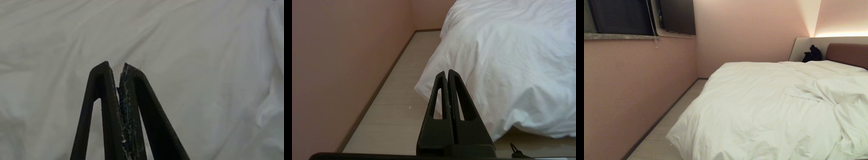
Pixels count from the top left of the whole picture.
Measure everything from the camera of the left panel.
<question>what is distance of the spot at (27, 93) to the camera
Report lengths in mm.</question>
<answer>448 mm</answer>
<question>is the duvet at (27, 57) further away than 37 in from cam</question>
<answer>no</answer>
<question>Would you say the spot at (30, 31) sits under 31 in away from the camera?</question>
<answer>yes</answer>
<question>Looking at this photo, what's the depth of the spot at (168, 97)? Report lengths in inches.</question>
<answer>18.9 in</answer>
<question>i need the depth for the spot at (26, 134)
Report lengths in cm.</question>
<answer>43.4 cm</answer>
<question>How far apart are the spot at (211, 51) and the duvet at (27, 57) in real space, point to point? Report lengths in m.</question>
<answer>0.288 m</answer>
